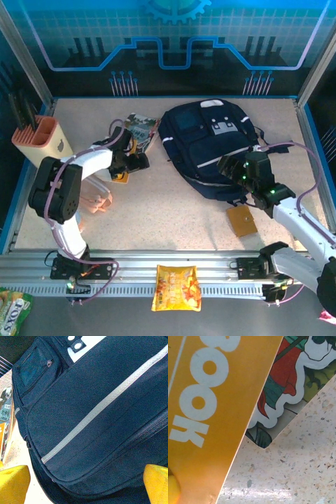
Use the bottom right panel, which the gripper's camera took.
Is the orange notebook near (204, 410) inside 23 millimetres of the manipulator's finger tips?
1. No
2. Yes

1

